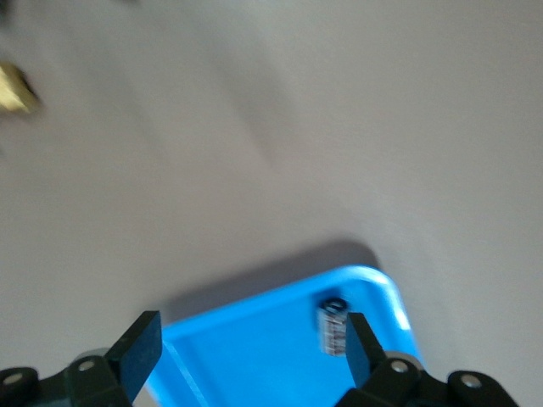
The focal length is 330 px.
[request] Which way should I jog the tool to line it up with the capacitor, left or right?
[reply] right
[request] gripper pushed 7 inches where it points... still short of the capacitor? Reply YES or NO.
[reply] NO
